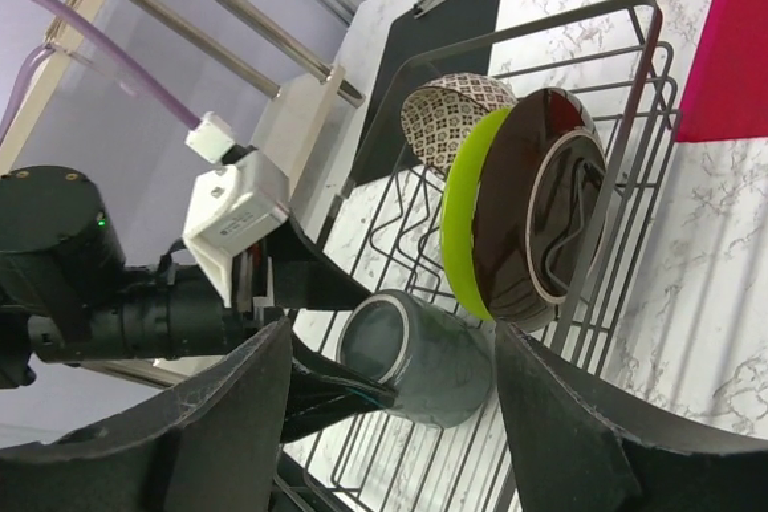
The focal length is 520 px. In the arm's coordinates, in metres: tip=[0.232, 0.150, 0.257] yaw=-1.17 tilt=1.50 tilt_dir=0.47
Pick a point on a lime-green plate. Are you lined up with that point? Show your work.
Lime-green plate: at (464, 173)
Where the gripper would land, going straight down: (686, 472)
Error right in the picture: about -0.033 m
Error up in the picture: about 0.154 m
Picture right, in the arm's axes = (cos(yaw), sin(yaw)) = (cos(-1.17), sin(-1.17)) = (0.390, -0.921)
Picture up, in the arm's axes = (-sin(yaw), cos(yaw)) = (0.921, 0.390)
Move = error right * picture right + error up * picture up = -0.033 * (0.390, -0.921) + 0.154 * (0.921, 0.390) = (0.129, 0.090) m
New position = tip + move = (0.232, 0.150) + (0.129, 0.090) = (0.361, 0.240) m
Length of the move = sqrt(0.129^2 + 0.090^2) = 0.157 m
Lined up (within 0.02 m)? 0.157 >= 0.02, so no
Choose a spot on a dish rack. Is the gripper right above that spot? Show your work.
Dish rack: at (433, 488)
Where the gripper would land, going straight down: (686, 472)
Error right in the picture: about -0.192 m
Error up in the picture: about 0.018 m, ignoring height (the point only appears below the landing spot because of the viewpoint)
Picture right, in the arm's axes = (cos(yaw), sin(yaw)) = (cos(-1.17), sin(-1.17)) = (0.390, -0.921)
Picture up, in the arm's axes = (-sin(yaw), cos(yaw)) = (0.921, 0.390)
Move = error right * picture right + error up * picture up = -0.192 * (0.390, -0.921) + 0.018 * (0.921, 0.390) = (-0.058, 0.184) m
New position = tip + move = (0.232, 0.150) + (-0.058, 0.184) = (0.174, 0.334) m
Length of the move = sqrt((-0.058)^2 + 0.184^2) = 0.193 m
Lined up (within 0.02 m)? 0.193 >= 0.02, so no
